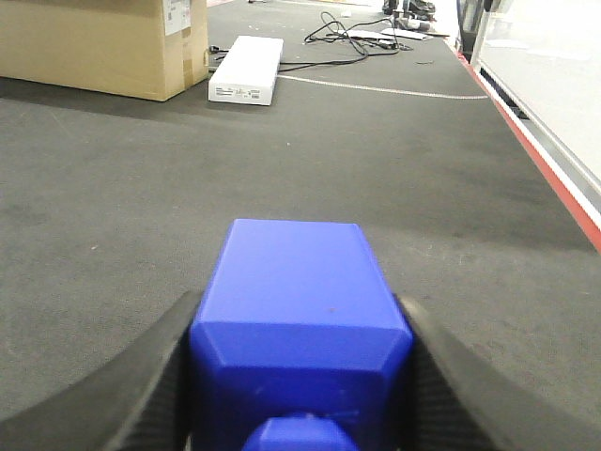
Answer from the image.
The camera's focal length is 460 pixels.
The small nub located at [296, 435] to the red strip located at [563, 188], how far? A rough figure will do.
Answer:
81 cm
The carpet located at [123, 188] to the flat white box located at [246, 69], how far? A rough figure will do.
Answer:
57 cm
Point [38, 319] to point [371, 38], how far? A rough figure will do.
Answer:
178 cm
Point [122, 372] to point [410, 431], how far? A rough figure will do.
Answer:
6 cm
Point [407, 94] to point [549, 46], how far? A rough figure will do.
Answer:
34 cm
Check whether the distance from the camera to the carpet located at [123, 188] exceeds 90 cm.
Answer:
Nope
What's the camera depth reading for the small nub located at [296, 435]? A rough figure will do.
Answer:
8 cm
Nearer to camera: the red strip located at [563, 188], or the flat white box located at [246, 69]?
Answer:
The red strip
